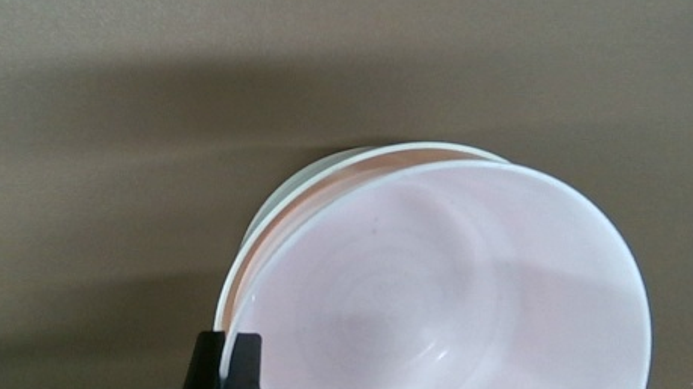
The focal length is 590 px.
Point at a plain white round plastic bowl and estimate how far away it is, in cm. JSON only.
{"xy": [459, 302], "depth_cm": 21.3}
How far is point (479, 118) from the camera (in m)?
0.217
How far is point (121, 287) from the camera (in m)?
0.209
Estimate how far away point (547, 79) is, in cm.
21.7
